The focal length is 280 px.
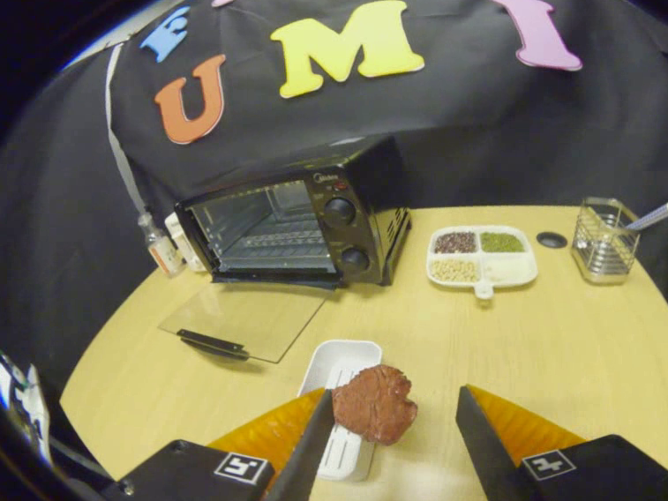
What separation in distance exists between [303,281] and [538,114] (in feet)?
2.050

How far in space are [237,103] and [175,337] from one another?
66.7 centimetres

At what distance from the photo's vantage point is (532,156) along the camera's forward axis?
1.617ft

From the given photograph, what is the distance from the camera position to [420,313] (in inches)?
13.15

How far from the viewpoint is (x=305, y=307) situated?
41.3 cm

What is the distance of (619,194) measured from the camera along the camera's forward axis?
0.421 meters

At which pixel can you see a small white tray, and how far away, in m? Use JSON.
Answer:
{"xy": [331, 365], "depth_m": 0.271}

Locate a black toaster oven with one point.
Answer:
(318, 223)

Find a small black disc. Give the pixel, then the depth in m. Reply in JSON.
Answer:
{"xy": [551, 240], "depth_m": 0.368}

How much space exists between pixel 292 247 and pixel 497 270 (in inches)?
12.89

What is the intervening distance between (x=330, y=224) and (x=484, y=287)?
8.18 inches

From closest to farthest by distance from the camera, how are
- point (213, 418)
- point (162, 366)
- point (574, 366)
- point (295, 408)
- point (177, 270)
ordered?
point (295, 408) → point (574, 366) → point (213, 418) → point (162, 366) → point (177, 270)

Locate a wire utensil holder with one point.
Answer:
(604, 246)

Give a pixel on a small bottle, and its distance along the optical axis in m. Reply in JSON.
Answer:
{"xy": [159, 250], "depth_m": 0.624}

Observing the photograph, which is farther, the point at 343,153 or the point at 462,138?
the point at 462,138

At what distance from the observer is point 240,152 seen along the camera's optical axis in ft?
2.390

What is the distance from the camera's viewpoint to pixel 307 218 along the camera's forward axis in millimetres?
580

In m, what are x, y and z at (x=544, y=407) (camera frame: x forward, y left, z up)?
(0.164, -0.182, -0.161)

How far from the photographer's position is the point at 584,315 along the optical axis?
0.758 feet

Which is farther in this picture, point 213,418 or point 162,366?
point 162,366

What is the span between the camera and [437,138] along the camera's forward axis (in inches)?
21.93

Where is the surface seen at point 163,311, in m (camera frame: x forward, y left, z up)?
(0.521, 0.381, -0.133)
